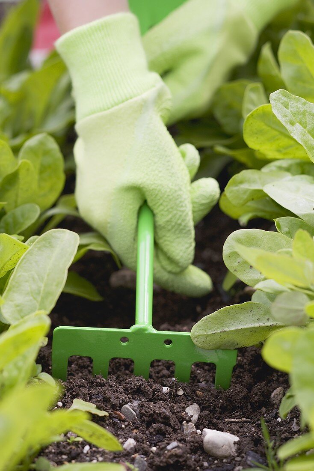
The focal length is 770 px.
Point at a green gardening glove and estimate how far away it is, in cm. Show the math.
Position in the image: (134, 152)
Edges: (92, 22), (183, 293)
Apparent size = √((183 − 92)² + (293 − 22)²) = 286 px
Actual size ≈ 19.7 cm
Distance = focal length × actual size ÷ apparent size = 770 × 19.7 ÷ 286 = 53.0 cm
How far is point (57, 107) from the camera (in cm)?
71.4
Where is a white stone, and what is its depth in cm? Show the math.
Position in the image: (219, 443)
Edges: (203, 436), (235, 450)
Apparent size = √((235 − 203)² + (450 − 436)²) = 35 px
Actual size ≈ 1.8 cm
Distance = focal length × actual size ÷ apparent size = 770 × 1.8 ÷ 35 = 39.6 cm
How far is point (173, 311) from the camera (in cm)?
55.2
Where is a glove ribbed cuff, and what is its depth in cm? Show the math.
Position in the image: (106, 63)
Edges: (99, 111), (112, 15)
Apparent size = √((112 − 99)² + (111 − 15)²) = 97 px
Actual size ≈ 6.8 cm
Distance = focal length × actual size ÷ apparent size = 770 × 6.8 ÷ 97 = 54.0 cm
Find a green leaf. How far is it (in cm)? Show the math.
Position in the image: (235, 326)
Edges: (191, 336), (282, 324)
Apparent size = √((282 − 191)² + (336 − 324)²) = 92 px
Actual size ≈ 5.2 cm
Distance = focal length × actual size ÷ apparent size = 770 × 5.2 ÷ 92 = 43.5 cm
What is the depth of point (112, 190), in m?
0.517
